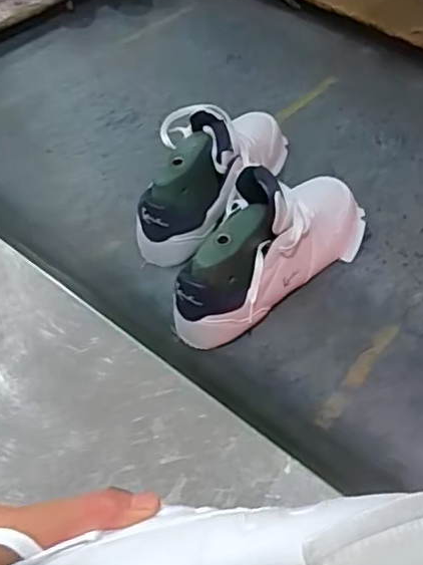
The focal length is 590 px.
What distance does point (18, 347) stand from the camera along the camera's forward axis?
23.54 inches

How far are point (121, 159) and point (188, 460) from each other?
1.503ft

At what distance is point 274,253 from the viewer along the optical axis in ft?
1.98

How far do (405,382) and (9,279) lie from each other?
0.42 metres

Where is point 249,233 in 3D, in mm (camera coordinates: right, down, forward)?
(39, -50, 592)

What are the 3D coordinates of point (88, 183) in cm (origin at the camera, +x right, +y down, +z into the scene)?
(-15.8, -13.2, 79.3)

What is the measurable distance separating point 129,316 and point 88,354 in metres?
0.08

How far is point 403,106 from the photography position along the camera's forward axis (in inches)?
35.70

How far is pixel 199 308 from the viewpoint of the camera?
0.58 metres

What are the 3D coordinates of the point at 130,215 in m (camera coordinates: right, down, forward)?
(-0.097, -0.084, 0.741)

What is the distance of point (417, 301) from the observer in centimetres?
67.1

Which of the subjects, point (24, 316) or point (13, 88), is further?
point (13, 88)

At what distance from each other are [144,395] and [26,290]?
17.9 cm

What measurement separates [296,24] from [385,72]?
192 millimetres

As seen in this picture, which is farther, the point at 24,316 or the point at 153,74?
the point at 153,74

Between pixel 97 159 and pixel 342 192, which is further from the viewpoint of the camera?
pixel 97 159

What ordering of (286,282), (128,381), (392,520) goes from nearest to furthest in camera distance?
(392,520) → (128,381) → (286,282)

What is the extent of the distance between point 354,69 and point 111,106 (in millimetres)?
403

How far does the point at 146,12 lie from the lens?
3.486ft

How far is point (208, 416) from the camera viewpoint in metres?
0.55

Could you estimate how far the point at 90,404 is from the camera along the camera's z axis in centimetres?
56.0

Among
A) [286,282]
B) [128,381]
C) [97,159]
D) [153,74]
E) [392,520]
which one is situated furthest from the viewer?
[153,74]

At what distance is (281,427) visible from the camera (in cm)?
58.2
